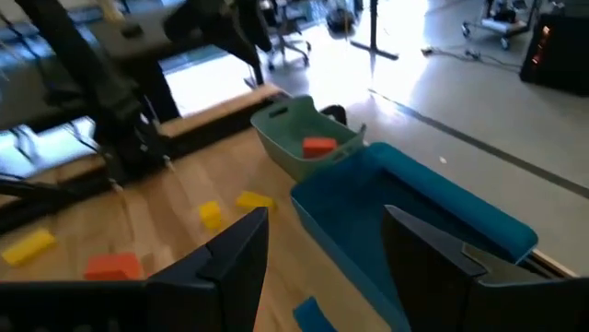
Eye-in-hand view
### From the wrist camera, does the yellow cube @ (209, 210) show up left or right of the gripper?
left

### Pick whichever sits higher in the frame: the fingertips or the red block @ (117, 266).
the fingertips

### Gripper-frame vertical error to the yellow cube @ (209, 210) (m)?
0.183m down

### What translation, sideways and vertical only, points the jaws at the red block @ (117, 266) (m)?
0.269m left, 0.223m down

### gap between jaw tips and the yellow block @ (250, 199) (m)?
0.412m

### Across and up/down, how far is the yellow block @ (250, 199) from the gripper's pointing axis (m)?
0.094m left, 0.175m down

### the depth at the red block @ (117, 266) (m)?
0.419m

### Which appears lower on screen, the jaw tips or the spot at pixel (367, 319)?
the spot at pixel (367, 319)

